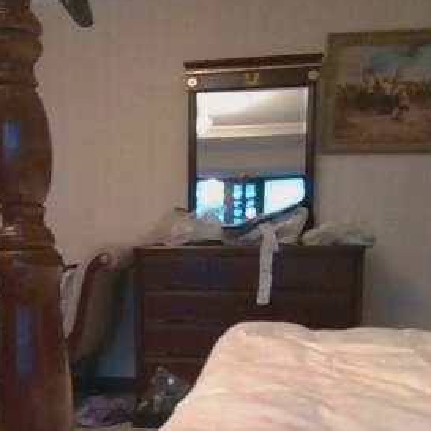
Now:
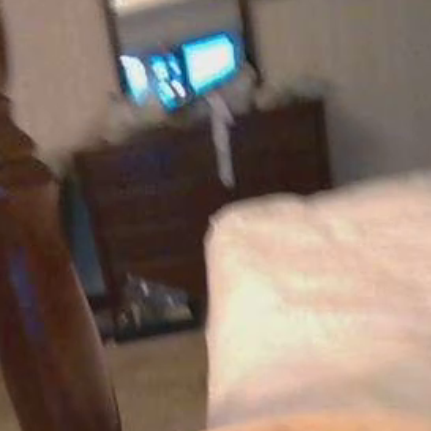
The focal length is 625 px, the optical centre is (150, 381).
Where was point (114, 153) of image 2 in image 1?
[168, 257]
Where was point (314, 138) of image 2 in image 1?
[350, 281]
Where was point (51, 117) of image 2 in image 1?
[123, 215]
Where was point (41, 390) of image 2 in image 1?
[18, 409]
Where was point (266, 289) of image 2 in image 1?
[223, 383]
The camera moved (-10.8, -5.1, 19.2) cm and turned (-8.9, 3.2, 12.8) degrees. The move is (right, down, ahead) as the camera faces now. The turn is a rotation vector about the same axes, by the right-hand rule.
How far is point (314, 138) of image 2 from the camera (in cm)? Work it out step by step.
Match in image 1: (350, 281)
Lens distortion: small
Without the rotation = (350, 281) rotated by (8.9, -3.2, -12.8) degrees = (281, 141)
Parallax in x = 281 - 314 = -33 px
Pixels from centre = 281 - 150 = 131 px
Depth = (focal length * move right - pixels from centre * move ahead) / parallax = (625 * (-10.8) - 131 * 19.2) / (-33) = (-6750 - 2515.2) / (-33) = -9265.2 / (-33) = 280.8 cm
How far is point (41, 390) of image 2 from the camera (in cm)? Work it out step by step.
Match in image 1: (18, 409)
Lens distortion: small
Without the rotation = (18, 409) rotated by (8.9, -3.2, -12.8) degrees = (-20, 345)
Parallax in x = -20 - 41 = -61 px
Pixels from centre = -20 - 150 = -170 px
Depth = (focal length * move right - pixels from centre * move ahead) / parallax = (625 * (-10.8) - (-170) * 19.2) / (-61) = (-6750 - (-3264)) / (-61) = -3486 / (-61) = 57.1 cm
